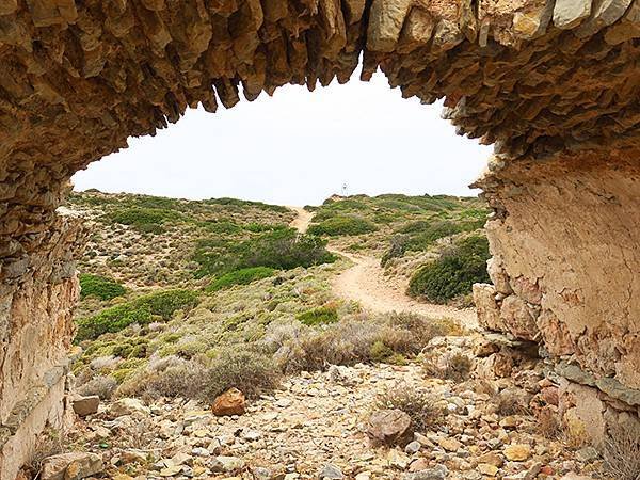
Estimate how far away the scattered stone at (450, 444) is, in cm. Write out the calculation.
Opposite edges: (438, 443), (460, 445)
Physical size ≈ 26.2 cm
Apparent size = √((460 - 438)² + (445 - 443)²) = 22 px
Focal length ≈ 510 px
Distance = focal length · physical size / apparent size = 510 · 26.2 / 22 = 607.4 cm
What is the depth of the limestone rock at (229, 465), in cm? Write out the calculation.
Opposite edges: (209, 463), (244, 465)
Physical size ≈ 37.6 cm
Apparent size = √((244 - 209)² + (465 - 463)²) = 35 px
Distance = focal length · physical size / apparent size = 510 · 37.6 / 35 = 547.9 cm
